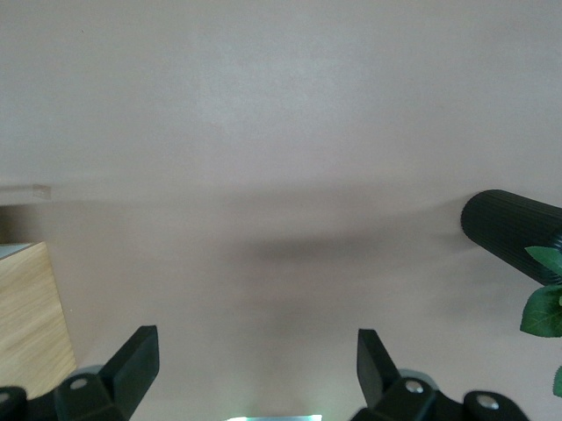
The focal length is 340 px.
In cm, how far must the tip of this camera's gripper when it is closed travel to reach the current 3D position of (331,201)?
41.0

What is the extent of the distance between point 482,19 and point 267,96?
331 mm

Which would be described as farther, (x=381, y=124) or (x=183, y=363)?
(x=183, y=363)

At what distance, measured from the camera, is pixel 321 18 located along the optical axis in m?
0.49

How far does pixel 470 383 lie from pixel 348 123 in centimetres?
54.3

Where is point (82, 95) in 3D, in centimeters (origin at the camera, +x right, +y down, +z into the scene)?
(-30.9, -18.0, 51.9)

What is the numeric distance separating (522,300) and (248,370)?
0.51m

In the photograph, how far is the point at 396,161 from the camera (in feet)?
1.77

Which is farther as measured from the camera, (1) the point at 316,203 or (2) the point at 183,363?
(2) the point at 183,363

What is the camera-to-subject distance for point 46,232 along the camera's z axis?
57.4 centimetres

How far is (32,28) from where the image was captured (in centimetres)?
49.7

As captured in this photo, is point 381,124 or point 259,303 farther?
point 259,303

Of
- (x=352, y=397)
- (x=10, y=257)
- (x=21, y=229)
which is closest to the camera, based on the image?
(x=10, y=257)

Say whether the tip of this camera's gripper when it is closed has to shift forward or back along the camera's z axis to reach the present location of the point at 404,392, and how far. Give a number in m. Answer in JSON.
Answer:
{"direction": "back", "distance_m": 0.059}

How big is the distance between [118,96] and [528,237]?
23.38 inches

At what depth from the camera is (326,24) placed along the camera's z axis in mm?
492

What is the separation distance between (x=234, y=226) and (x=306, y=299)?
0.18 meters

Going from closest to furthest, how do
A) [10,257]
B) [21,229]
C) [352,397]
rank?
[10,257] → [21,229] → [352,397]

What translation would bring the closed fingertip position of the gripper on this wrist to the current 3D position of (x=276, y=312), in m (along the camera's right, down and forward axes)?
(-0.002, 0.121, 0.443)

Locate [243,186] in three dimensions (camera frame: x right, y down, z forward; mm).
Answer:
(-64, -41, 552)

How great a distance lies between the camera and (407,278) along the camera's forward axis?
58.8cm

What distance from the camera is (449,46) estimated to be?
1.633 feet

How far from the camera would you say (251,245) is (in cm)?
57.6

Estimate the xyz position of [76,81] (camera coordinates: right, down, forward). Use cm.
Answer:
(-31.6, -20.0, 51.4)

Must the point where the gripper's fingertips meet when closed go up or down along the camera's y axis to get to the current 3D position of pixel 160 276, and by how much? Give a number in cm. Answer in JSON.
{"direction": "down", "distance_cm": 5.4}

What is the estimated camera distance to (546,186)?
1.795ft

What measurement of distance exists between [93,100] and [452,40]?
1.803ft
